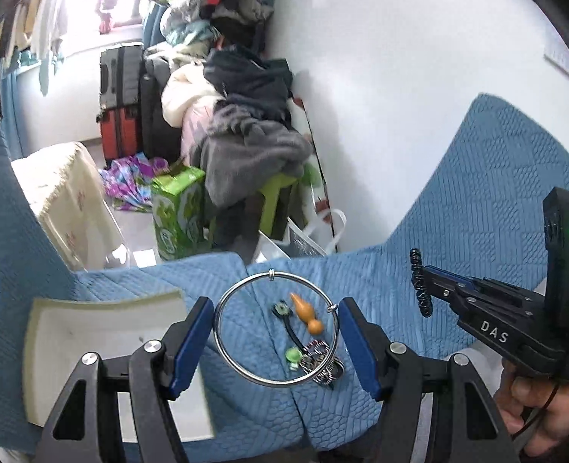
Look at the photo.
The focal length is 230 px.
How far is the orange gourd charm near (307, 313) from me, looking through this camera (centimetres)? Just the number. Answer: 37.0
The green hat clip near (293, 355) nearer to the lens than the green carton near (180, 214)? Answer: Yep
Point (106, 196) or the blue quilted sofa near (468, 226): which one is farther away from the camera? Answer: point (106, 196)
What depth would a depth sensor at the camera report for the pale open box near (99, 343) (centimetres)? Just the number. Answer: 24.7
